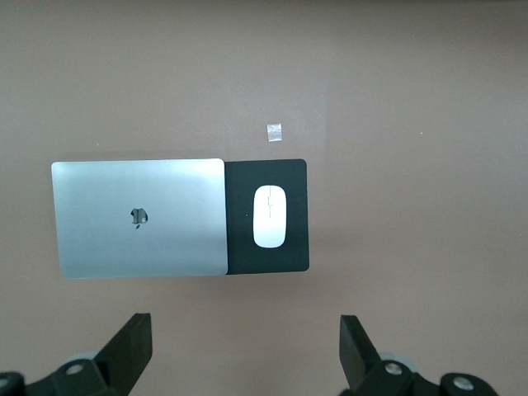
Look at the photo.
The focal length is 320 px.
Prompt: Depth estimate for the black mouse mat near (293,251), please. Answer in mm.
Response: Somewhere near 589 mm.

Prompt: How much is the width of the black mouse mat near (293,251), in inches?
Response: Around 5.7 in across.

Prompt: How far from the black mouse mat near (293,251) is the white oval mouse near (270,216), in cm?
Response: 7.7 cm

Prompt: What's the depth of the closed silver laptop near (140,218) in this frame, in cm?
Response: Its depth is about 56.5 cm.

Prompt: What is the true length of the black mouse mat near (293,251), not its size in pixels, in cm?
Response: Somewhere around 20.7 cm.

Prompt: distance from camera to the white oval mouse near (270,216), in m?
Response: Roughly 0.581 m.

